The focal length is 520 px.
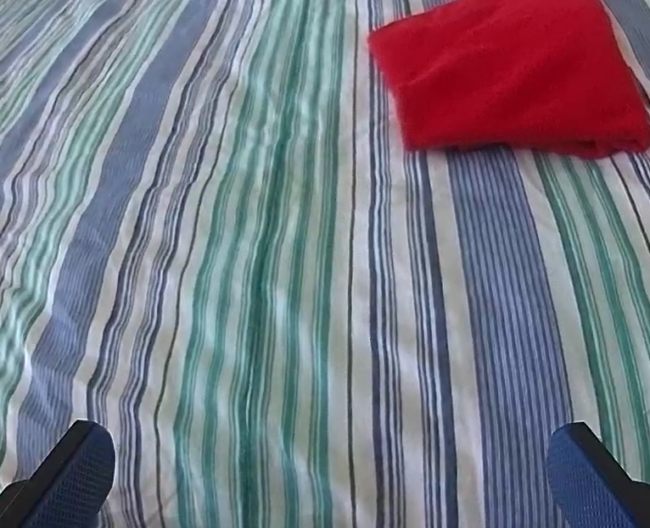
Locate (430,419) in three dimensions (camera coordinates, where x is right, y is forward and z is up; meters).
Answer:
(0.058, 0.274, -0.085)

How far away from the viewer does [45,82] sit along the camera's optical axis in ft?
2.038

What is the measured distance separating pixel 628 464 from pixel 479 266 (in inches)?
5.93

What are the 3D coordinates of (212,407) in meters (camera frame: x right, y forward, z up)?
(-0.068, 0.304, -0.087)

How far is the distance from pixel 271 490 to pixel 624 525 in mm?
236

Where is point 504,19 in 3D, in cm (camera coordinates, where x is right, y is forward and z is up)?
(15.1, 39.0, 20.7)

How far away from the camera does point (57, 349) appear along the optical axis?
357 millimetres

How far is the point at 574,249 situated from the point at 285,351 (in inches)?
7.56

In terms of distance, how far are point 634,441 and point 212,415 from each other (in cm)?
24.4

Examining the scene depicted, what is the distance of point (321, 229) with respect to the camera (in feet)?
1.202

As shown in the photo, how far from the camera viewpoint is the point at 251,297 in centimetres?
34.5

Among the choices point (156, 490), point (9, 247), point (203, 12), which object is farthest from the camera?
point (203, 12)

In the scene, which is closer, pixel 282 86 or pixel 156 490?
pixel 156 490

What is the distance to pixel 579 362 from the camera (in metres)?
0.265

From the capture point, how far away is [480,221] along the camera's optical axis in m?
0.334

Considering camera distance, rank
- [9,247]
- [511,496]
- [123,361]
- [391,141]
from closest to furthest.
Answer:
1. [511,496]
2. [123,361]
3. [391,141]
4. [9,247]

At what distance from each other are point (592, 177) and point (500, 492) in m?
0.224

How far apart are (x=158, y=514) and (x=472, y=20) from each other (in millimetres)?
454

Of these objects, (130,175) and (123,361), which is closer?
(123,361)

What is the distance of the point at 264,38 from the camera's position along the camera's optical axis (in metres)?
0.531

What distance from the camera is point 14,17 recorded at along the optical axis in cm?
91.0

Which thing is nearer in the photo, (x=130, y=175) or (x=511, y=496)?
(x=511, y=496)

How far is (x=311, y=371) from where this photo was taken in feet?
1.002
